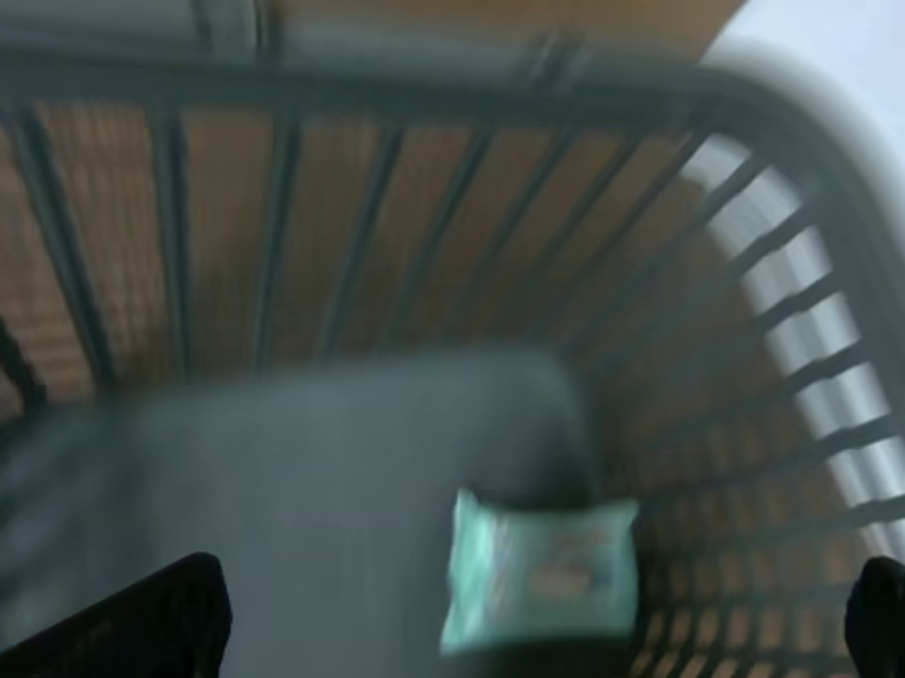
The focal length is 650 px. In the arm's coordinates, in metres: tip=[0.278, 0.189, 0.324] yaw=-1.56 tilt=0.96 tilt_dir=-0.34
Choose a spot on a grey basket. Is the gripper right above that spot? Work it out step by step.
Grey basket: at (189, 213)
Going straight down, the gripper lands at: (272, 633)
Error right in the image ≈ -0.071 m
Error up in the image ≈ 0.138 m
Image right, in the arm's axes = (cos(yaw), sin(yaw)) = (cos(-1.56), sin(-1.56)) = (0.011, -1.000)
Image up, in the arm's axes = (-sin(yaw), cos(yaw)) = (1.000, 0.011)
Move = error right × image right + error up × image up = -0.071 × (0.011, -1.000) + 0.138 × (1.000, 0.011) = (0.137, 0.073) m
Target = tip + move = (0.278, 0.189) + (0.137, 0.073) = (0.415, 0.262) m
Distance to move = √(0.137² + 0.073²) = 0.155 m
Lined up (within 0.02 m)? 0.155 ≥ 0.02, so no
